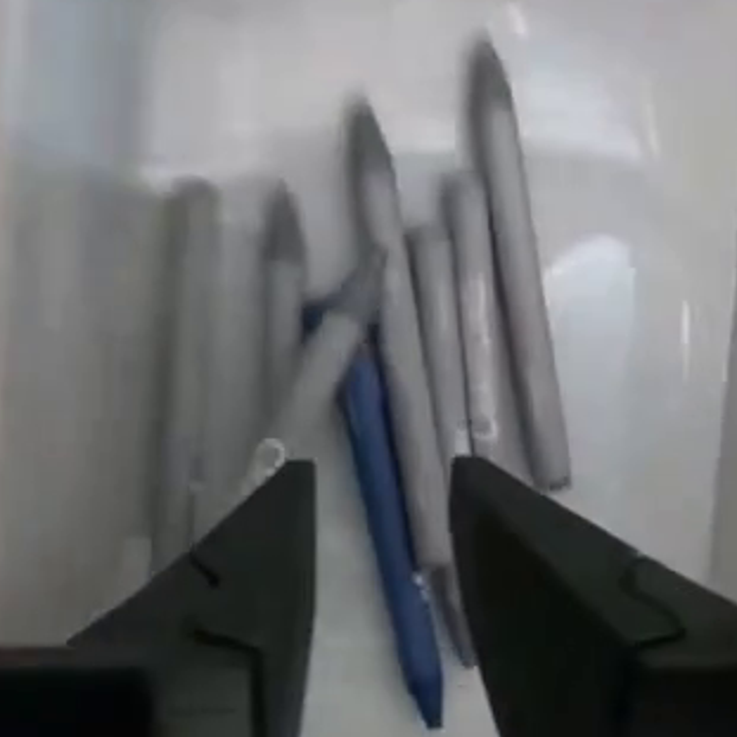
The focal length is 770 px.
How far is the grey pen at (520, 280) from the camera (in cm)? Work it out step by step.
Physical size ≈ 9.0 cm
Edge pixels: (478, 44), (557, 487)
Size in pixels = √((557 − 478)² + (487 − 44)²) = 450 px
Depth = focal length × physical size / size in pixels = 770 × 9.0 / 450 = 15.4 cm
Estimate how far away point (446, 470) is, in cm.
15.0
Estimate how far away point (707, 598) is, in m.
0.07
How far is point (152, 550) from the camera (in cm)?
15.1
